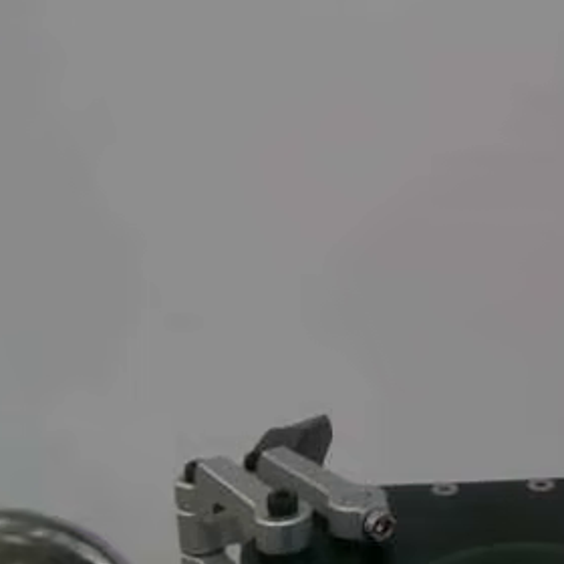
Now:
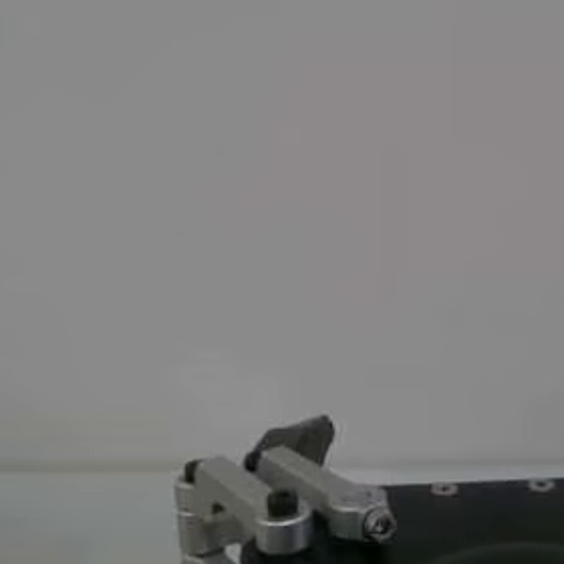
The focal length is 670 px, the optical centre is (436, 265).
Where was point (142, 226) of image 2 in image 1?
[394, 477]
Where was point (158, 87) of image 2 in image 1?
[434, 330]
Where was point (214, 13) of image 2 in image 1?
[511, 256]
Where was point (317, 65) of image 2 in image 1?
out of view
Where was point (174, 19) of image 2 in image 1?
[463, 256]
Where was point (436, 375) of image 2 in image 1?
out of view
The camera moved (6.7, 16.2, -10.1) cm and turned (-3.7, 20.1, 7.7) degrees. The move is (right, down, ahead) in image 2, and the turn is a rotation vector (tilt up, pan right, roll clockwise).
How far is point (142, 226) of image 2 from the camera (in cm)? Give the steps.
Match in image 1: (394, 477)
Lens distortion: small
Corrected for the turn = (394, 477) rotated by (3.7, -20.1, -7.7) degrees = (175, 465)
Shift in y = 465 - 226 = 239 px
Pixels from centre = 465 - 265 = 200 px
Depth = (focal length * move down - pixels from centre * move ahead) / shift = (670 * 16.2 - 200 * (-10.1)) / 239 = (10854 - (-2020)) / 239 = 12874 / 239 = 53.9 cm
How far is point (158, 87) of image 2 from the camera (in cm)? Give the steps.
Match in image 1: (434, 330)
Lens distortion: small
Corrected for the turn = (434, 330) rotated by (3.7, -20.1, -7.7) degrees = (196, 305)
Shift in y = 305 - 87 = 218 px
Pixels from centre = 305 - 265 = 40 px
Depth = (focal length * move down - pixels from centre * move ahead) / shift = (670 * 16.2 - 40 * (-10.1)) / 218 = (10854 - (-404)) / 218 = 11258 / 218 = 51.6 cm
